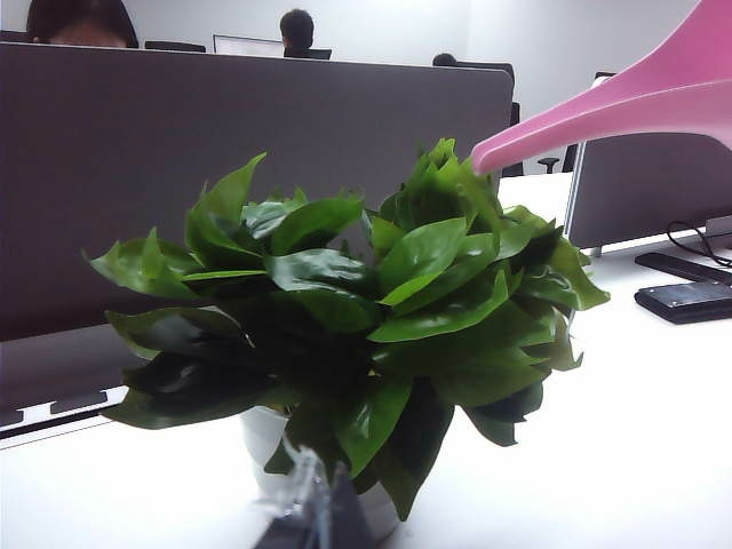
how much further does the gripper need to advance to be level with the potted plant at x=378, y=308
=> 14.6 centimeters
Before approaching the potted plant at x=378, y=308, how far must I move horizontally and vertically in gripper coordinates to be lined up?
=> right: 0.9 centimeters / down: 5.5 centimeters
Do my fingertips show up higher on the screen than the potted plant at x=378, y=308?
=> no
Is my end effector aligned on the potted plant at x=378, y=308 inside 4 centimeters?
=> no
